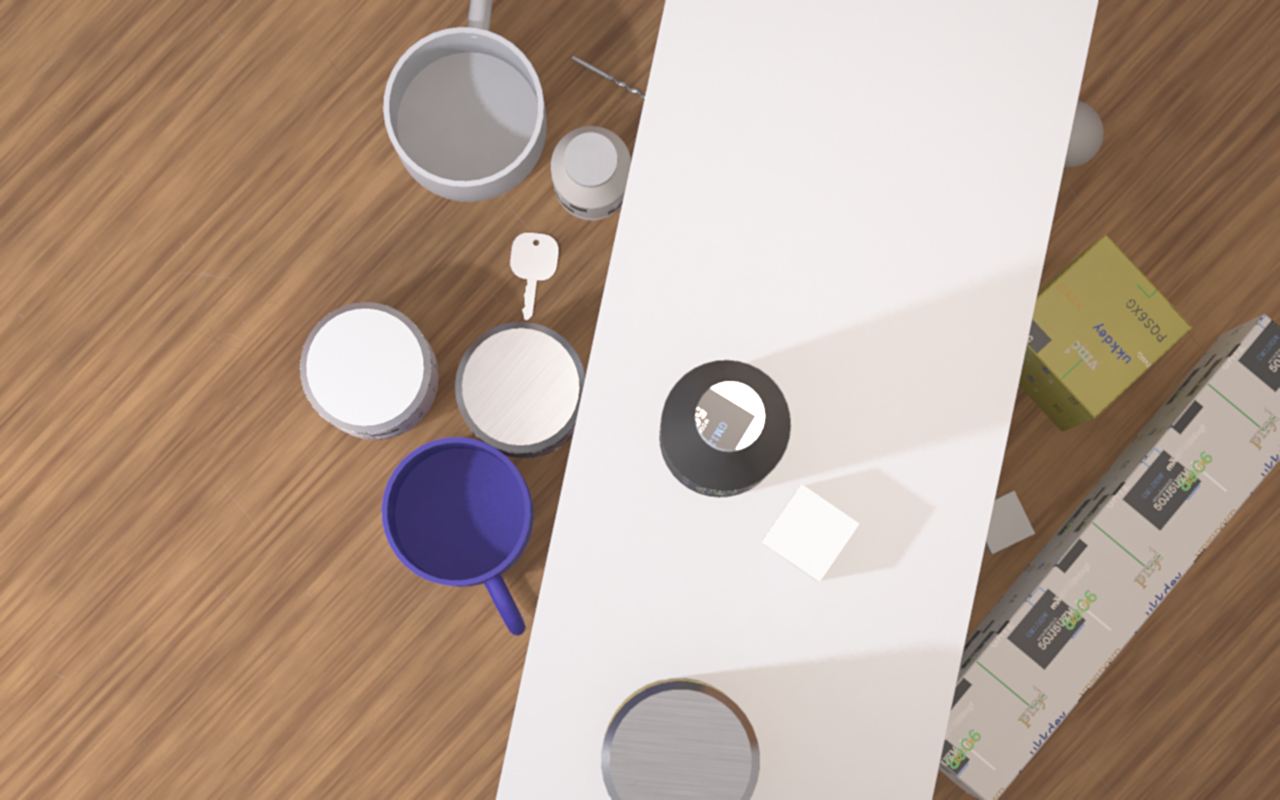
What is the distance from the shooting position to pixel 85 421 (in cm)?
269.1

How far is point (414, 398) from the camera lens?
8.471 feet

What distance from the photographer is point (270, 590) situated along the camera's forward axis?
2687 millimetres

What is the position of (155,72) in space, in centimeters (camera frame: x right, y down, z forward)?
(-28.6, -19.4, 270.1)

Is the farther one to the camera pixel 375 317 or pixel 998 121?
pixel 375 317

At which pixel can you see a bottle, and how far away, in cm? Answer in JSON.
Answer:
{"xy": [591, 172], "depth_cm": 256.4}

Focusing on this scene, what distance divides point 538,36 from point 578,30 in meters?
0.02

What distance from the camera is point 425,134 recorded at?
106.12 inches

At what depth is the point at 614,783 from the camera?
2117 millimetres

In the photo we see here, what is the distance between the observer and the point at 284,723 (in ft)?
8.80

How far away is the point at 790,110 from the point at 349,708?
59.9 cm

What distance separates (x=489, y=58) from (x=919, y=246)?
52.6cm

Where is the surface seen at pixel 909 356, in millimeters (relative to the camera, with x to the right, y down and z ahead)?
(132, -21, 2237)

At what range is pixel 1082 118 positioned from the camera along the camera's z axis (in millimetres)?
2663

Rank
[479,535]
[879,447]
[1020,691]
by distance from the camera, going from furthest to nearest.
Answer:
[479,535]
[1020,691]
[879,447]

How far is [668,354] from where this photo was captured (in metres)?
2.24

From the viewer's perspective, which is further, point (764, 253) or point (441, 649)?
point (441, 649)

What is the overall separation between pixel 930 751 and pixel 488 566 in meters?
0.52

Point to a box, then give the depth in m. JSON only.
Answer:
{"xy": [1095, 335], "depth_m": 2.502}
